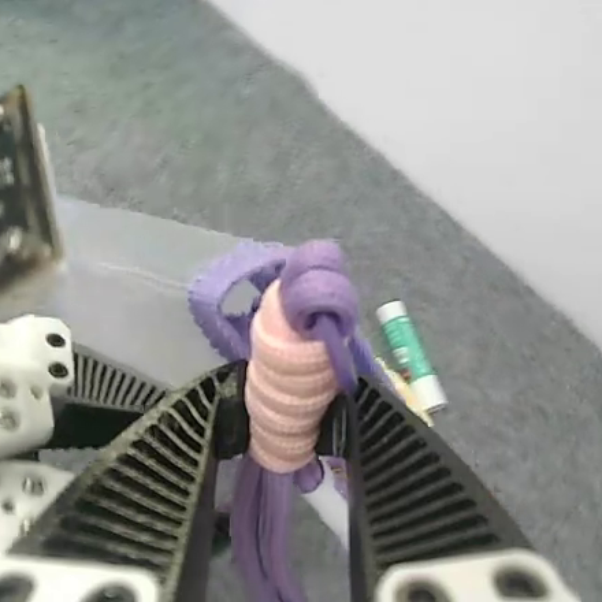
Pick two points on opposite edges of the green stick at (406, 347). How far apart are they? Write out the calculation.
True size ≈ 8.7 cm
Edge pixels: (386, 302), (435, 411)
Apparent size = √((435 − 386)² + (411 − 302)²) = 120 px
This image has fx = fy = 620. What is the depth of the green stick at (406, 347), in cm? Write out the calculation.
Distance = focal length × true size ÷ apparent size = 620 × 8.7 ÷ 120 = 45.0 cm
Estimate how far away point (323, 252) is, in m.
0.115
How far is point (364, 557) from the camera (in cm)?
8.2
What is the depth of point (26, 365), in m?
0.156
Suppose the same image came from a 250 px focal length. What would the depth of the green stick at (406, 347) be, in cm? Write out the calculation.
Distance = focal length × true size ÷ apparent size = 250 × 8.7 ÷ 120 = 18.1 cm
